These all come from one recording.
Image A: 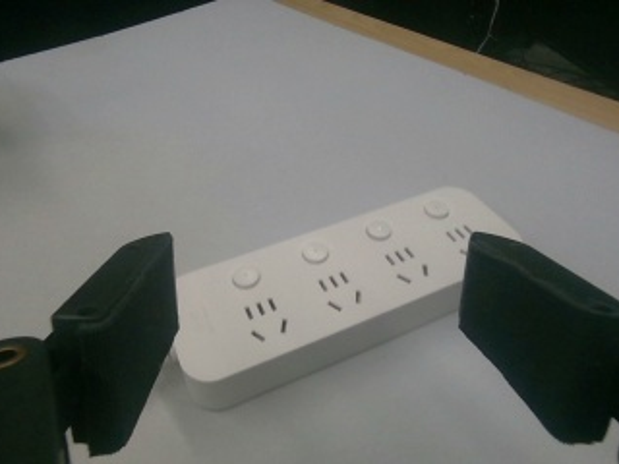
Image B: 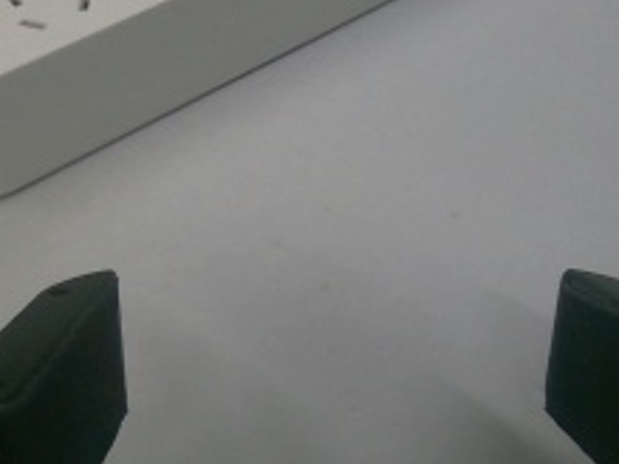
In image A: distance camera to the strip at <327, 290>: 22.2 centimetres
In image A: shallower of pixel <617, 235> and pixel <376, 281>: pixel <376, 281>
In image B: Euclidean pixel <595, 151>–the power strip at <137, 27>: 11.6 centimetres
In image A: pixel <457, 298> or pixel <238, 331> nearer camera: pixel <238, 331>
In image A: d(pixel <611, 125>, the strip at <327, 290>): 37.5 centimetres
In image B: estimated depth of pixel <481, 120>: 16.5 centimetres
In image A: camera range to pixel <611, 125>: 43.1 centimetres
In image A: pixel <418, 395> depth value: 21.9 centimetres
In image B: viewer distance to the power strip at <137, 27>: 14.8 centimetres
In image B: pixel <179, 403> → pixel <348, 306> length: 4.0 centimetres
